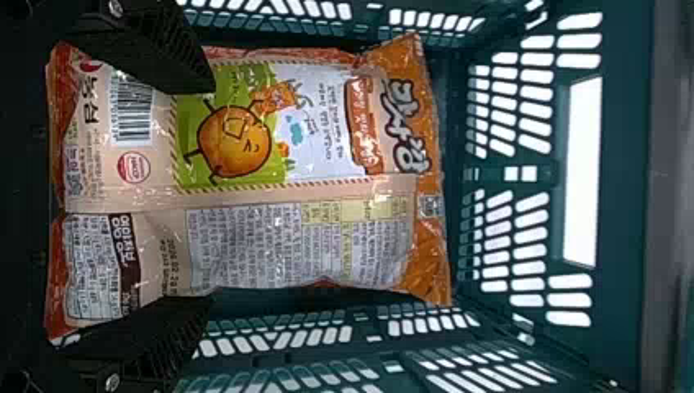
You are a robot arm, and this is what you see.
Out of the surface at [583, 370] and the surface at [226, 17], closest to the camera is the surface at [583, 370].
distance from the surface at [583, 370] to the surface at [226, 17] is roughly 263 mm
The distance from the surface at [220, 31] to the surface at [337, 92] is 96 mm.
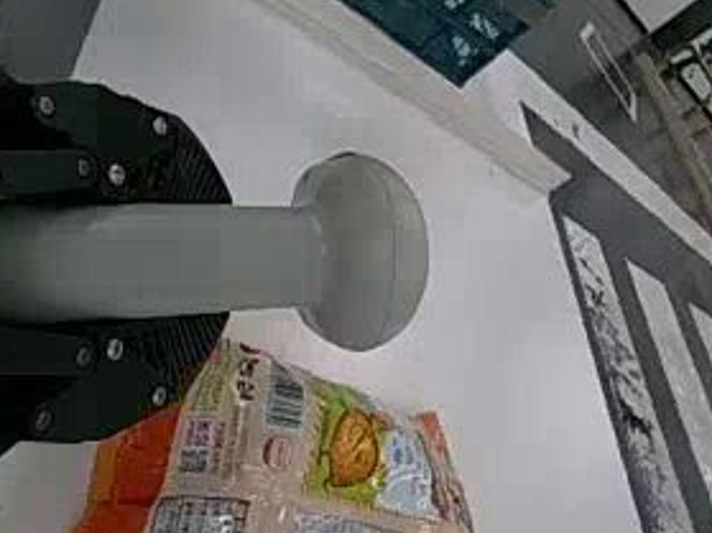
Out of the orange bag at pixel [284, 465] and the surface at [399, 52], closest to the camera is the orange bag at pixel [284, 465].
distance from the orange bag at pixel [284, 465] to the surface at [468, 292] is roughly 325 mm
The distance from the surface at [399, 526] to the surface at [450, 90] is 496 mm.
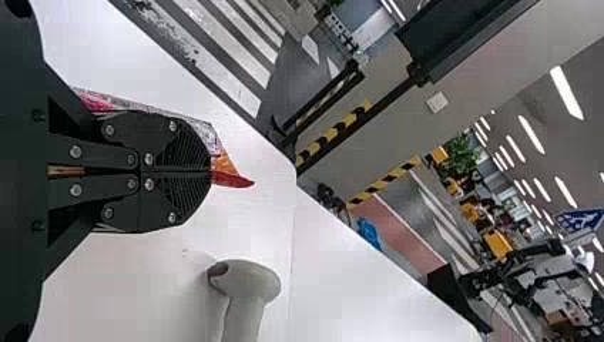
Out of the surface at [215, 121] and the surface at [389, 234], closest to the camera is the surface at [215, 121].
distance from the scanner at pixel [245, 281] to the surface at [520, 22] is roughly 2503 mm
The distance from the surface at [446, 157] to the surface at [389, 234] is 6459 mm.
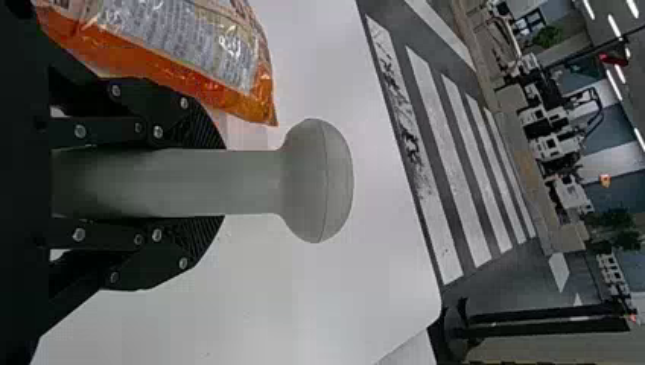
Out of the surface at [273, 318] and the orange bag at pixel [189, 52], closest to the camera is the orange bag at pixel [189, 52].
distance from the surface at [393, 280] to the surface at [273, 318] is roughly 208 mm
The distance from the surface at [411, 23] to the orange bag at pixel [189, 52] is 4100 mm.
